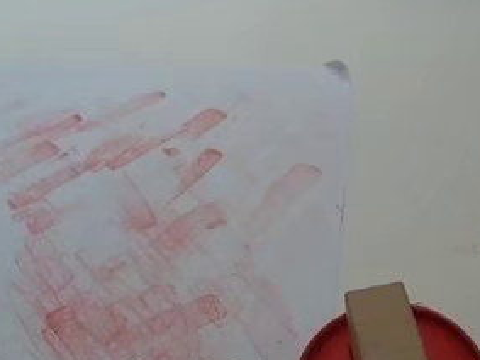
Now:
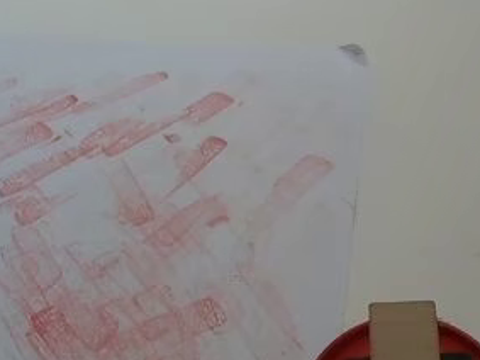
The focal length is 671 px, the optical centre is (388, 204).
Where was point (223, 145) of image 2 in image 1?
[218, 156]
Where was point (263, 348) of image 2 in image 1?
[261, 338]
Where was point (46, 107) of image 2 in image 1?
[52, 127]
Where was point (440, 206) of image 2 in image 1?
[421, 206]
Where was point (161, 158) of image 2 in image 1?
[162, 170]
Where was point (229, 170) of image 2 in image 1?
[225, 179]
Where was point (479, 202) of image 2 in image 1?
[457, 202]
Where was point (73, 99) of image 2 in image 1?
[78, 118]
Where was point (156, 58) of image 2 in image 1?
[154, 79]
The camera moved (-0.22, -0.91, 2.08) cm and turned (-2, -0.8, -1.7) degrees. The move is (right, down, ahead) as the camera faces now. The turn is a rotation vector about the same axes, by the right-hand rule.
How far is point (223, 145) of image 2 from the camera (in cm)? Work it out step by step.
Same point in image 1: (218, 156)
Lens distortion: small
Without the rotation = (218, 156) rotated by (2, 0.8, 1.7) degrees = (229, 128)
Shift in y = 128 - 145 = -17 px
Pixels from centre = 128 - 204 = -76 px
Depth = (focal length * move down - pixels from centre * move ahead) / shift = (671 * (-0.91) - (-76) * 2.08) / (-17) = (-610.61 - (-158.08)) / (-17) = -452.53 / (-17) = 26.6 cm
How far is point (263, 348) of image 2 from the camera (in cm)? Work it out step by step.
Same point in image 1: (261, 338)
Lens distortion: small
Without the rotation = (261, 338) rotated by (2, 0.8, 1.7) degrees = (268, 310)
Shift in y = 310 - 348 = -38 px
Pixels from centre = 310 - 204 = 106 px
Depth = (focal length * move down - pixels from centre * move ahead) / shift = (671 * (-0.91) - 106 * 2.08) / (-38) = (-610.61 - 220.48) / (-38) = -831.09 / (-38) = 21.9 cm
